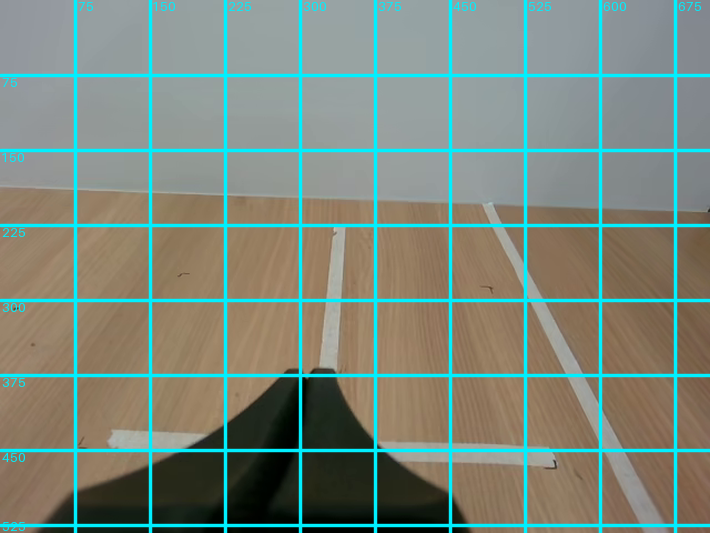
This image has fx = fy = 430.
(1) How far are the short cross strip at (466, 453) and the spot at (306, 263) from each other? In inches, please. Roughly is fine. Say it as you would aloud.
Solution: Eight inches
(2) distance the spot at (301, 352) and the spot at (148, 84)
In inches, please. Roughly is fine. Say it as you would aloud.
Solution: Twelve inches
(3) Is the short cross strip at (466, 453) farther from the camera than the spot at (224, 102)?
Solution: Nope
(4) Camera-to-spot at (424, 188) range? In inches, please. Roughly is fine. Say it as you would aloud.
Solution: Nineteen inches
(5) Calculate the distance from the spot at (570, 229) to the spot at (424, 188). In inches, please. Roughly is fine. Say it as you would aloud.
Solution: Six inches
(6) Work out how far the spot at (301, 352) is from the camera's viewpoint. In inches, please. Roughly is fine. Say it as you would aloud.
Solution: Twelve inches
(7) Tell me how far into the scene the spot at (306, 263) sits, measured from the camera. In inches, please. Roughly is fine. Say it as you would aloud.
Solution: Fifteen inches
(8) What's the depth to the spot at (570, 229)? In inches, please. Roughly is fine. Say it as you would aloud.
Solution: Eighteen inches
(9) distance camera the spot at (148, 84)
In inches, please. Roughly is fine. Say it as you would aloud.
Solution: Sixteen inches
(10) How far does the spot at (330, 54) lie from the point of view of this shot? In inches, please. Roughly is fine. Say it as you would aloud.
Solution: Fifteen inches
